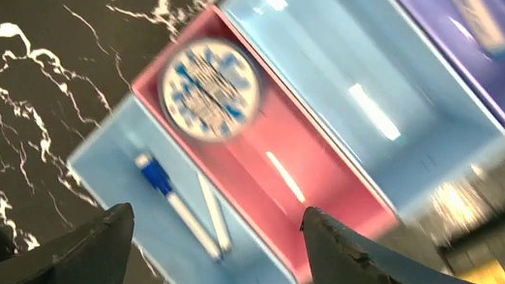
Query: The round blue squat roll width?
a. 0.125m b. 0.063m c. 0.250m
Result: b
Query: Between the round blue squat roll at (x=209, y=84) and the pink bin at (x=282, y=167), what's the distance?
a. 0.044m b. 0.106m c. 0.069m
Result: b
